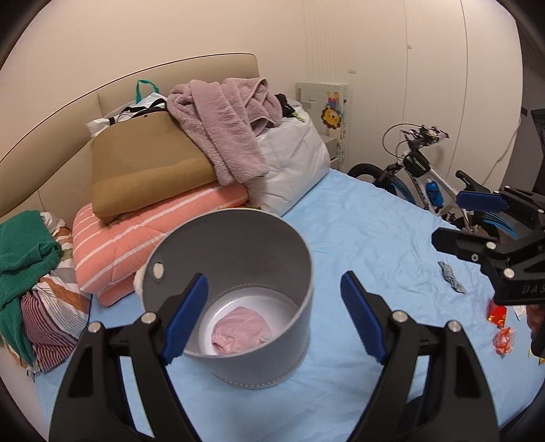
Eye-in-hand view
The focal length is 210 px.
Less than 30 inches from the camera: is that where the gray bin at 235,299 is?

yes

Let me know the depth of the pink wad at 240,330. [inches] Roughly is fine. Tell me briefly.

About 15 inches.

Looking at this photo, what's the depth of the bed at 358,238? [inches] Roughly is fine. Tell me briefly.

Depth: 25 inches.

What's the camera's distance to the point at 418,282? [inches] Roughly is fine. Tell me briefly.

It's roughly 19 inches from the lens.

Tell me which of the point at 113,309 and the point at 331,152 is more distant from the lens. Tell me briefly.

It would be the point at 331,152.

